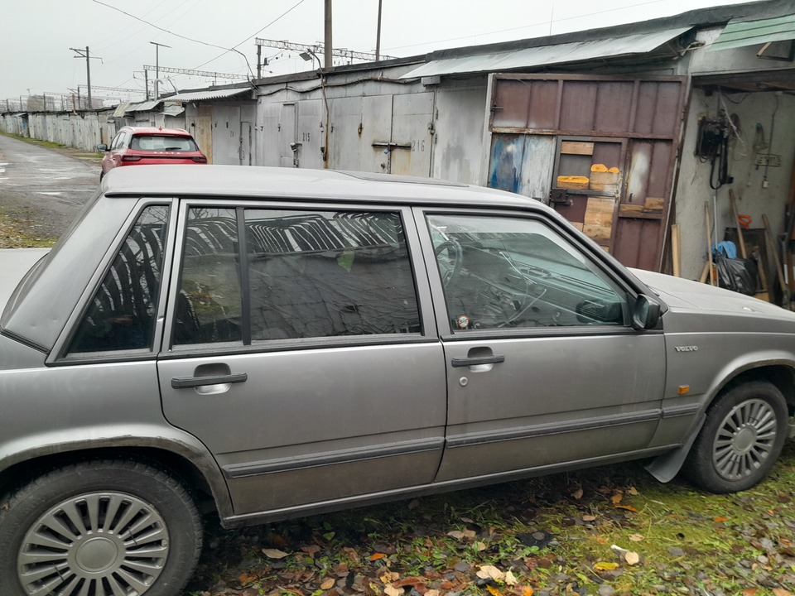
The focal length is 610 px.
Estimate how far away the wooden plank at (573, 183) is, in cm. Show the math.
Edges: (556, 181), (589, 182)
Physical size ≈ 40.4 cm
Size in the image = √((589 − 556)² + (182 − 181)²) = 33 px
Depth = focal length × physical size / size in the image = 610 × 40.4 / 33 = 746.8 cm
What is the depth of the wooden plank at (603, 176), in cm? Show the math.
Edges: (589, 175), (620, 176)
Physical size ≈ 37.9 cm
Size in the image = √((620 − 589)² + (176 − 175)²) = 31 px
Depth = focal length × physical size / size in the image = 610 × 37.9 / 31 = 745.8 cm
